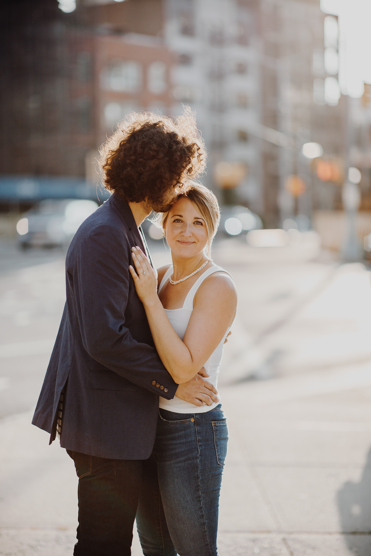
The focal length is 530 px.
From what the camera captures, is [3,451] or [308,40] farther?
[308,40]

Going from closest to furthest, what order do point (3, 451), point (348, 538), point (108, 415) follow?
point (108, 415) < point (348, 538) < point (3, 451)

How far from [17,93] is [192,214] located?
4118 cm

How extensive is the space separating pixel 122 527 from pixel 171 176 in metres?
1.27

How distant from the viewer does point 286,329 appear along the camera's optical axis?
8.49 meters

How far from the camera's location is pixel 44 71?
128 ft

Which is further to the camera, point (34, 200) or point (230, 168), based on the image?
point (230, 168)

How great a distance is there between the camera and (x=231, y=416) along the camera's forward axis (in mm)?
4723

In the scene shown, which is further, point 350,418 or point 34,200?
point 34,200

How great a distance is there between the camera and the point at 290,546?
279cm

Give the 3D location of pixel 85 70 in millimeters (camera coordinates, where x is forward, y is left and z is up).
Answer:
(40438, 7578, 15781)

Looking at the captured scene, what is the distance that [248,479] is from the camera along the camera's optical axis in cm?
354

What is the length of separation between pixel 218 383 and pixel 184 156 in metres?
4.23

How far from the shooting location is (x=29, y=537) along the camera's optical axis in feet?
9.20

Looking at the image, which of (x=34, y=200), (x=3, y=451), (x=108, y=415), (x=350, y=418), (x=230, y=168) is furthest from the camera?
(x=230, y=168)

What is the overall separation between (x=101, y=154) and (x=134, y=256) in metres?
0.44

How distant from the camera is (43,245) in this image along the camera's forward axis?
21.5 m

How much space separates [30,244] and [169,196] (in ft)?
67.4

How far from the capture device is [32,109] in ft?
129

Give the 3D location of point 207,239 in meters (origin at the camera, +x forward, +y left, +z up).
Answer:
(2.20, -0.09, 0.16)

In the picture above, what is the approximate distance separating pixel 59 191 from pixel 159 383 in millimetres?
37861

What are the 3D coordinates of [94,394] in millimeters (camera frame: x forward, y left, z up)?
(1870, 321, -409)

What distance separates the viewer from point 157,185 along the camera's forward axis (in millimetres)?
1860
